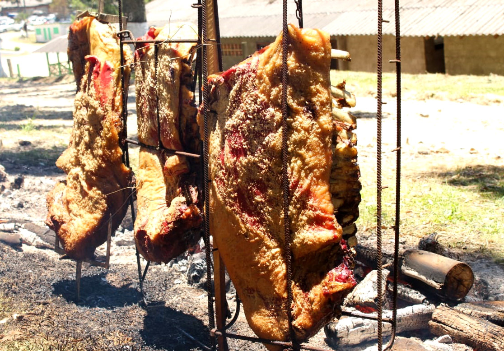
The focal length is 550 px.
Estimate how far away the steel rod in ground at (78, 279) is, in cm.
434.8
